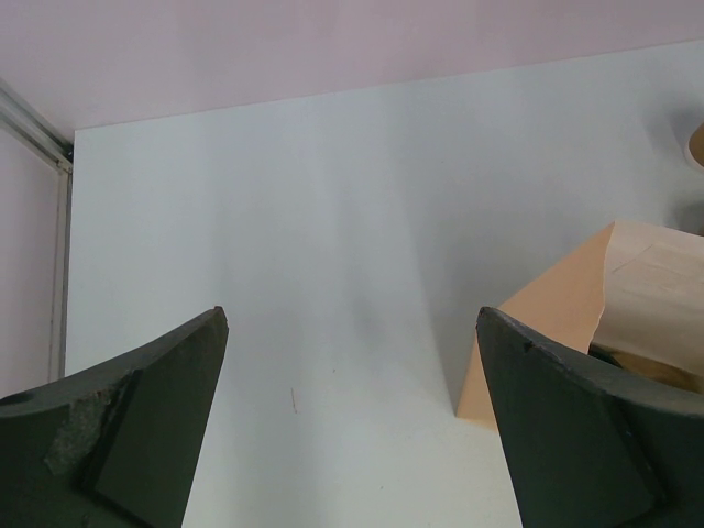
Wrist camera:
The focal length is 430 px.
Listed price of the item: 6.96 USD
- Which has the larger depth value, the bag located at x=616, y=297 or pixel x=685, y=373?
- I'd go with pixel x=685, y=373.
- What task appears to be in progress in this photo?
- A gripper appears to be positioned over a white surface near a brown paper object, although the exact task is unclear.
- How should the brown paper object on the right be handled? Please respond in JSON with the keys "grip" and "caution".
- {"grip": "Pinch an edge gently between the fingers", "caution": "Avoid crushing or tearing the paper"}
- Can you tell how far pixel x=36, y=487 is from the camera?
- Pixel x=36, y=487 sits about 62 mm away.
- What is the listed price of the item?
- The listed price of the item is 6.96 USD.
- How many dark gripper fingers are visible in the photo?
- Two fingers
